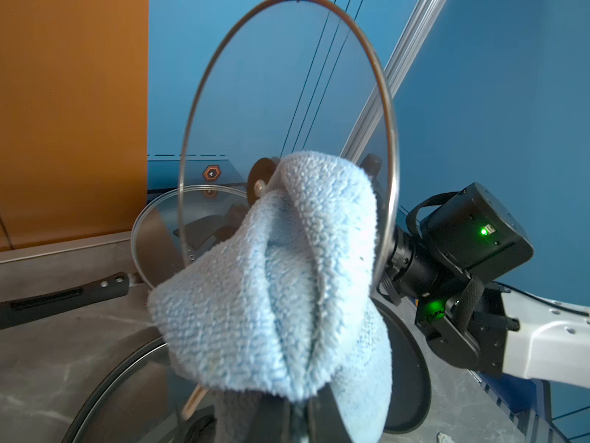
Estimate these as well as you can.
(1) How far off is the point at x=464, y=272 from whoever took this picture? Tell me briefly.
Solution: From the lens, the point at x=464, y=272 is about 0.210 m away.
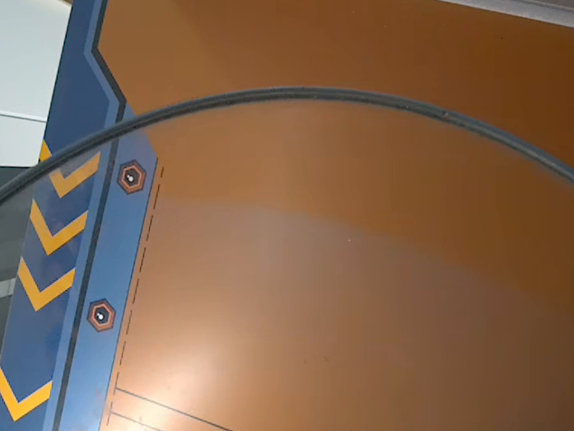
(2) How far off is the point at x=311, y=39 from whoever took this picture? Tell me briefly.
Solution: From the lens, the point at x=311, y=39 is about 0.737 m away.
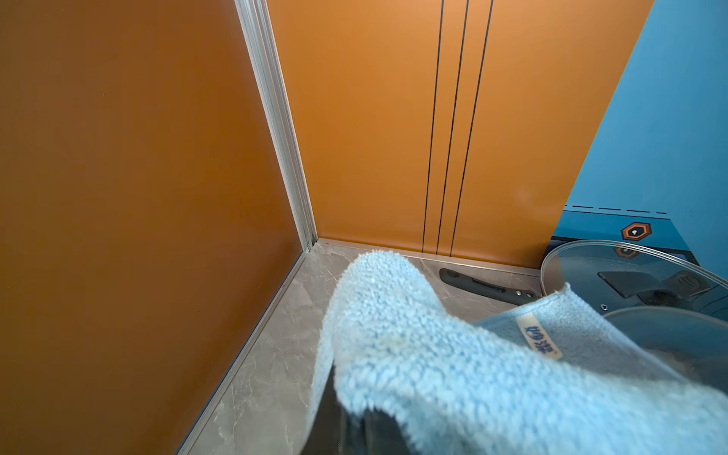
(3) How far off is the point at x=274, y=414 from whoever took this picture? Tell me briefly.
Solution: From the lens, the point at x=274, y=414 is about 0.428 m away.
